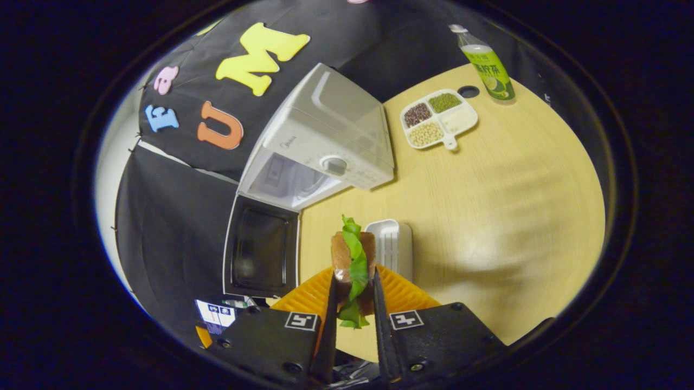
Quick check: how far is the sandwich located at (353, 260) from the spot at (439, 83) (cm)? Format: JSON
Answer:
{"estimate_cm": 51}
Now determine: the sandwich located at (353, 260) or the white tray located at (391, 244), which is farther from the camera? Format: JSON
Answer:
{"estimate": "white tray"}
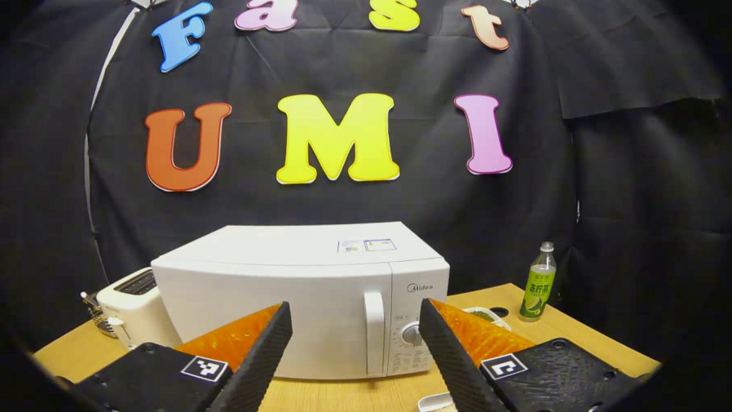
Quick check: how far is the spot at (554, 55) from the green bottle located at (540, 292) (cm)? Format: JSON
Answer:
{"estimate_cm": 103}
Now determine: the white microwave located at (297, 298) or the green bottle located at (540, 292), which is farther from the camera? Format: JSON
Answer:
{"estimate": "green bottle"}
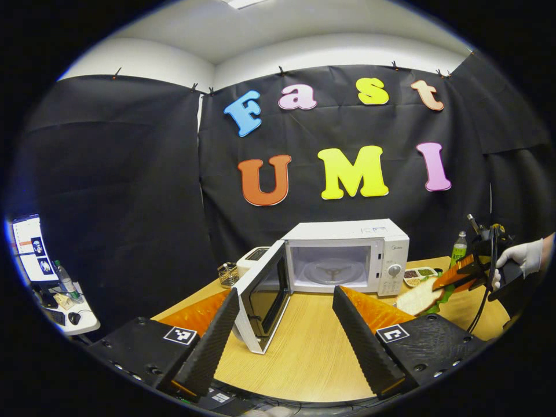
Quick check: how far is the microwave located at (348, 254) from the spot at (146, 260) (cm)? Format: JSON
Answer:
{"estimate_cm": 105}
Now determine: the spot at (220, 193) or the microwave located at (348, 254), which is farther from the camera? Format: JSON
Answer:
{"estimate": "spot at (220, 193)"}
